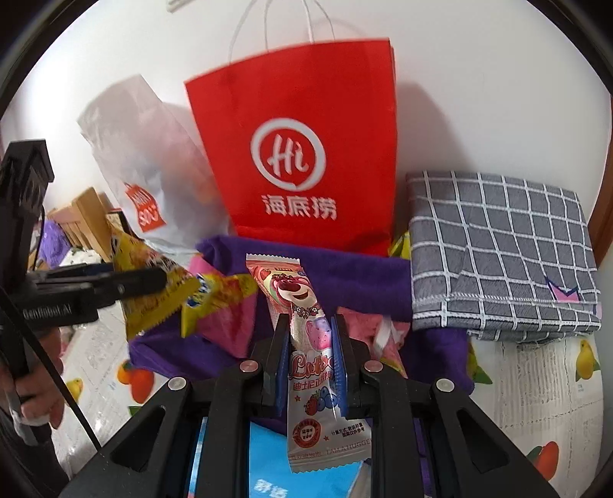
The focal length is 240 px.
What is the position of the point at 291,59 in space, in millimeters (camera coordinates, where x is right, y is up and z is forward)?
(-18, 182, 156)

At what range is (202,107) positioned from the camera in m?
0.21

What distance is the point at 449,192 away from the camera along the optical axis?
0.906ft

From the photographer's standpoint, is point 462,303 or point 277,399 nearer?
point 277,399

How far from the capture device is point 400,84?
0.788 ft

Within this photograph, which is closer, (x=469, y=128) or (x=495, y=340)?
(x=495, y=340)

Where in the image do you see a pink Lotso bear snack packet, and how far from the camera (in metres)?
(307, 345), 0.105 metres

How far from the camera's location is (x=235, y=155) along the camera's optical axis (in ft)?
0.81

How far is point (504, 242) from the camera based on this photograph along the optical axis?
22.5cm

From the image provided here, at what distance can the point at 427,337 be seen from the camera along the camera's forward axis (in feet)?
0.67

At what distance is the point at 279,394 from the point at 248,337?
188mm

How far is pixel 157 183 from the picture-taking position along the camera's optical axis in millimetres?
268

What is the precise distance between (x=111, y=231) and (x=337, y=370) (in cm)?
18.2

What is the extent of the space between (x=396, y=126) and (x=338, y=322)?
183mm

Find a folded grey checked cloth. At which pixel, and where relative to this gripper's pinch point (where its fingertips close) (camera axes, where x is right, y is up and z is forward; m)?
(498,253), offset (0.223, 0.045, 0.088)

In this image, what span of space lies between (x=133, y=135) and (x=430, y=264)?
40.3 cm

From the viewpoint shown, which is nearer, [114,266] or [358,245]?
[114,266]

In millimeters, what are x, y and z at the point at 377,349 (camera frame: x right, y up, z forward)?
(52, -70, 171)

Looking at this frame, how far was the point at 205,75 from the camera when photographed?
178 mm
